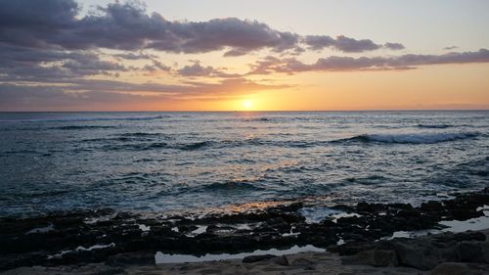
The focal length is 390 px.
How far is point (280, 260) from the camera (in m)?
7.590
